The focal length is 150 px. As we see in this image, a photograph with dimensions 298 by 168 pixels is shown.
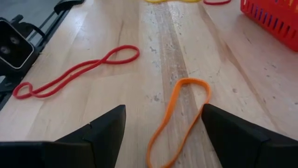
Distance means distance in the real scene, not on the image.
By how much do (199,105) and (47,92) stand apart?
19.9cm

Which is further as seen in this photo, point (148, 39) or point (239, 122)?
point (148, 39)

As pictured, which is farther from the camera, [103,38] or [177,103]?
[103,38]

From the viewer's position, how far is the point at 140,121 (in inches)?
5.99

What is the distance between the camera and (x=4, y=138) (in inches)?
6.61

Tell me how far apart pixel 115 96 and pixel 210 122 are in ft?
0.384

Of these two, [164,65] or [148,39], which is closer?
[164,65]

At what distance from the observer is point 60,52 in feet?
0.871

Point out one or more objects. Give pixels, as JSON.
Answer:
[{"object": "red rubber band", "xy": [79, 70]}, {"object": "orange rubber band", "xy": [179, 116]}]

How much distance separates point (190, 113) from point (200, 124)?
13 mm

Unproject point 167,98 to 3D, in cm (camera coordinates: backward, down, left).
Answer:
(-16.4, 1.5, -1.9)

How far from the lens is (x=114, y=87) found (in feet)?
0.623

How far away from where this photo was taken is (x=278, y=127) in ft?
0.412

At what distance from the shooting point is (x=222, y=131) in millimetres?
82

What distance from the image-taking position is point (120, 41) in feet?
0.832

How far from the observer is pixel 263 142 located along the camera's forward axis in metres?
0.058

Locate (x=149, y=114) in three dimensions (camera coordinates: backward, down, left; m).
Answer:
(-0.156, 0.031, 0.000)

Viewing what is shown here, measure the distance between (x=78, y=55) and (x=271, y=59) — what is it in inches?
10.68
